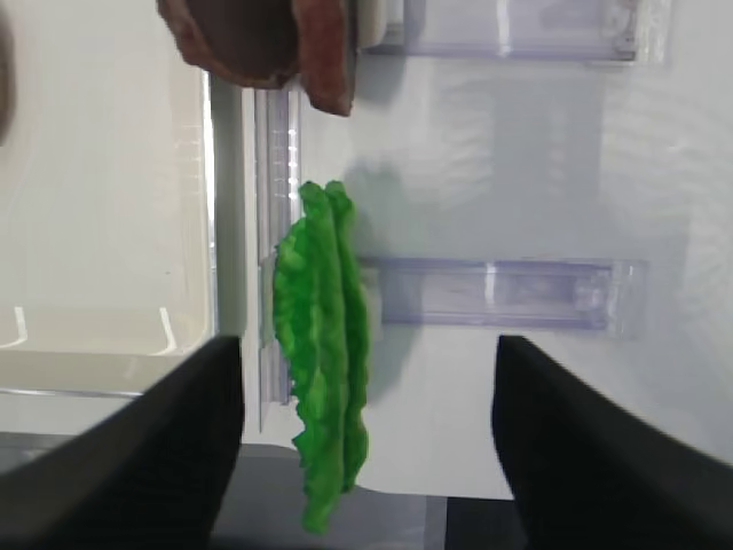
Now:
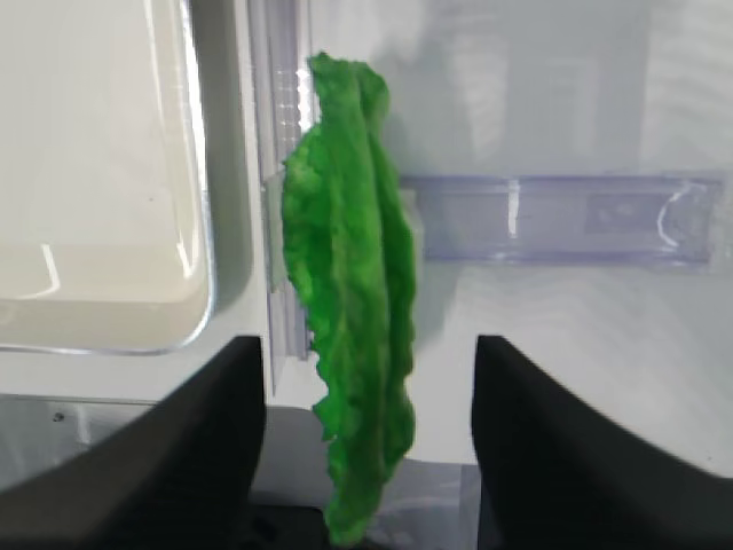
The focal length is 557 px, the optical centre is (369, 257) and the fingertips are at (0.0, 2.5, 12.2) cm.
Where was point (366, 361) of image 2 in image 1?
[331, 393]
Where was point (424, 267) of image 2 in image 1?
[382, 328]
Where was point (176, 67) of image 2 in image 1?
[197, 176]
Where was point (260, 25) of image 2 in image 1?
[263, 147]
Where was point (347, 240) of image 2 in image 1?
[321, 313]
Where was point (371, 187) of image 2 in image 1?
[338, 279]
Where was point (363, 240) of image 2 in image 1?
[332, 315]
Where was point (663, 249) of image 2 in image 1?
[571, 317]
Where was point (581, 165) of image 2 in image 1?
[504, 252]
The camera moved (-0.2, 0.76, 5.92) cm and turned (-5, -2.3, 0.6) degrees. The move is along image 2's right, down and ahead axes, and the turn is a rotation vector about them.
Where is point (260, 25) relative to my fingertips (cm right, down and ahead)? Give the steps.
Match in image 1: (263, 147)
Lens distortion: small
Corrected for the turn = (263, 147) rotated by (5, 2.3, -0.6) degrees = (283, 97)
Parallax in y = 97 - 25 = 72 px
Pixels from centre = 97 - 257 = -160 px
Depth = (focal length × move down - pixels from centre × move ahead) / parallax = (557 × 0.76 - (-160) × 5.92) / 72 = (423.32 - (-947.2)) / 72 = 1370.52 / 72 = 19.0 cm
Right of the camera = (x - centre x) × depth / focal length = (260 - 369) × 19.0 / 557 = -3.7 cm
Down from the camera = (y - centre y) × depth / focal length = (25 - 257) × 19.0 / 557 = -7.9 cm
Offset = (right, down, depth) - fingertips = (-3.7, -7.9, 19.0) - (0.0, 2.5, 12.2) = (-3.7, -10.4, 6.8) cm
Between the fingers? no
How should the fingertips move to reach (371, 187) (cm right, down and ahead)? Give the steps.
Match in image 1: (338, 279)
Lens distortion: small
Corrected for the turn = (338, 279) rotated by (5, 2.3, -0.6) degrees = (360, 231)
Parallax in y = 231 - 187 = 44 px
Pixels from centre = 231 - 257 = -26 px
Depth = (focal length × move down - pixels from centre × move ahead) / parallax = (557 × 0.76 - (-26) × 5.92) / 44 = (423.32 - (-153.92)) / 44 = 577.24 / 44 = 13.1 cm
Right of the camera = (x - centre x) × depth / focal length = (371 - 369) × 13.1 / 557 = 0.0 cm
Down from the camera = (y - centre y) × depth / focal length = (187 - 257) × 13.1 / 557 = -1.6 cm
Offset = (right, down, depth) - fingertips = (0.0, -1.6, 13.1) - (0.0, 2.5, 12.2) = (0.0, -4.1, 0.9) cm
Between the fingers? no
